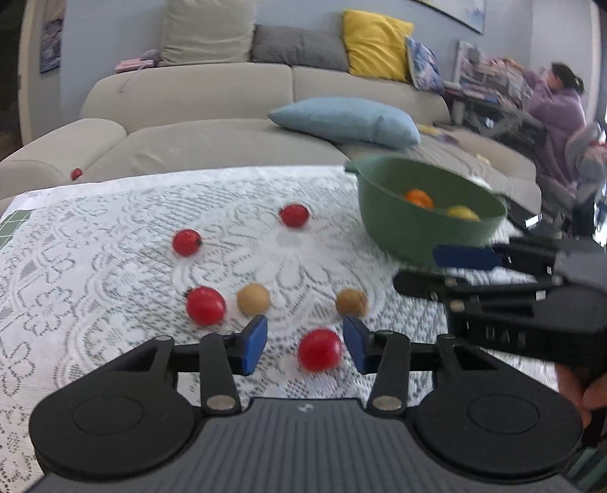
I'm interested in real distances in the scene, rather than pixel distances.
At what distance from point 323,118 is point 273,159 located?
0.268m

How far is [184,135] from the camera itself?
0.706 metres

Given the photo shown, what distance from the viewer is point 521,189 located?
3.045ft

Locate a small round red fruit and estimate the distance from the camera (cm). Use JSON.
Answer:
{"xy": [319, 349], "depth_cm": 17.8}

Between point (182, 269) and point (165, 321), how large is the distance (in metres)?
0.071

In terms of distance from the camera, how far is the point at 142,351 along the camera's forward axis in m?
0.081

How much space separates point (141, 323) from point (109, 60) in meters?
1.487

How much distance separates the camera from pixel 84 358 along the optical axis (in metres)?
0.159

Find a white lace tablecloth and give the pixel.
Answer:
(114, 266)

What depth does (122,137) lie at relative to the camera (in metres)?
0.880

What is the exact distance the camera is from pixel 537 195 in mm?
974

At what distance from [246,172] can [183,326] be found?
36.9 centimetres

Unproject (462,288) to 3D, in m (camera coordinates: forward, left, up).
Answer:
(0.130, -0.081, -0.018)

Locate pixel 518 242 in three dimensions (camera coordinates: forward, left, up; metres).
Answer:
(0.165, -0.157, 0.008)

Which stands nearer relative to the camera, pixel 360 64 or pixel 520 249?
pixel 520 249

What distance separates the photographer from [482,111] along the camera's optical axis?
1355mm

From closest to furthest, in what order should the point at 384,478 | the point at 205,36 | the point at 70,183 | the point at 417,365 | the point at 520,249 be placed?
the point at 384,478 < the point at 417,365 < the point at 520,249 < the point at 70,183 < the point at 205,36

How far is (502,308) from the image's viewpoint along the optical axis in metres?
0.103

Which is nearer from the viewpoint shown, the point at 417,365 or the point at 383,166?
the point at 417,365
